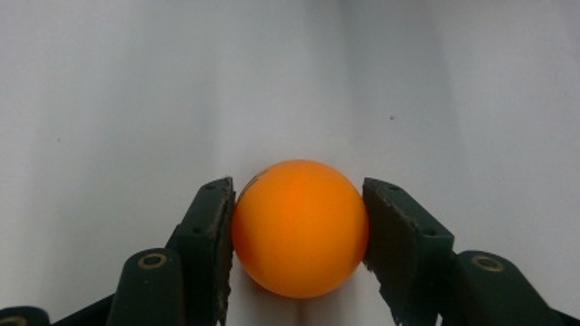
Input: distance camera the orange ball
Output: The range from the camera to the orange ball is 7.3 cm.
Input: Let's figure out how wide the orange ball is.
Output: The orange ball measures 3.2 cm across.
